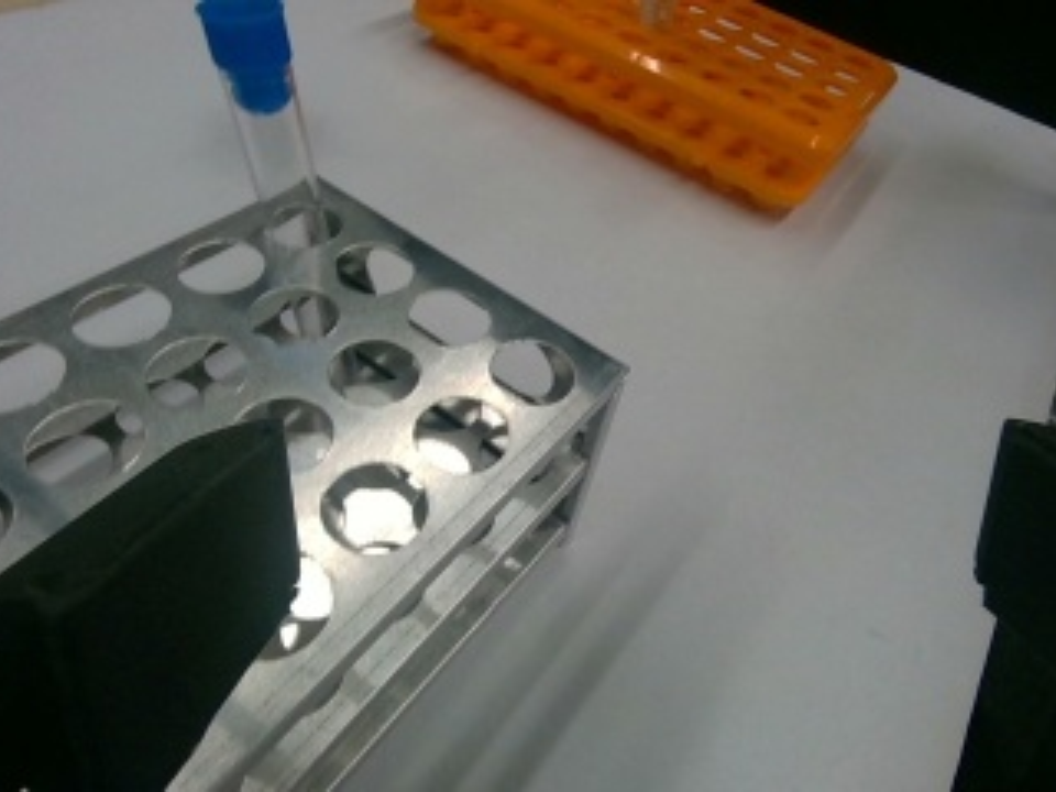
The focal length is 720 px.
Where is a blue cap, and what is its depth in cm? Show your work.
Pixel: (262, 47)
Edges: (212, 57), (288, 57)
Span in the image = 288 − 212 = 76 px
True span ≈ 1.4 cm
Distance = focal length × true span ÷ span in the image = 720 × 1.4 ÷ 76 = 13.3 cm
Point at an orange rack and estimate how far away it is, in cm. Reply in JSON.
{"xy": [727, 90], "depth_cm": 32.6}
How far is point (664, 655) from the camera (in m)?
0.198
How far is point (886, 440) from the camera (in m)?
0.266
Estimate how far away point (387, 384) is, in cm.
15.1
